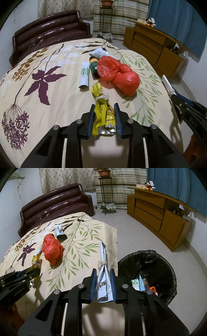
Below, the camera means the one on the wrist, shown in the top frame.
[request] Give me the range from the camera to the green bottle near (93,66). A rough figure will do.
[reply] 7 inches.
